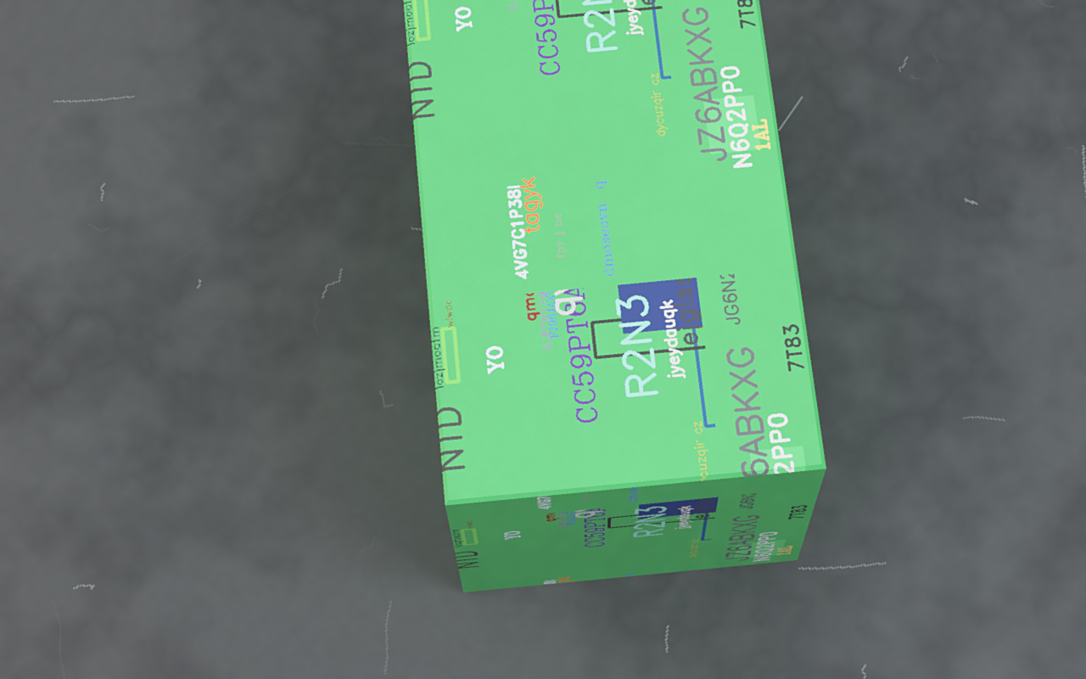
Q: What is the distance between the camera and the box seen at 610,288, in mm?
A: ~486 mm
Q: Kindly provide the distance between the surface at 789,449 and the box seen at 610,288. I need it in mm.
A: ~50 mm
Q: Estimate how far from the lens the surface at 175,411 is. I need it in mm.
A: ~555 mm
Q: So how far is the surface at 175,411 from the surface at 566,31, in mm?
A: ~134 mm
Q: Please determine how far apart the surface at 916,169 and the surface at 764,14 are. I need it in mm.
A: ~56 mm
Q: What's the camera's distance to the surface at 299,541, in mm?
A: ~543 mm
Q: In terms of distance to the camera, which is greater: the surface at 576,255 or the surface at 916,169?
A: The surface at 916,169
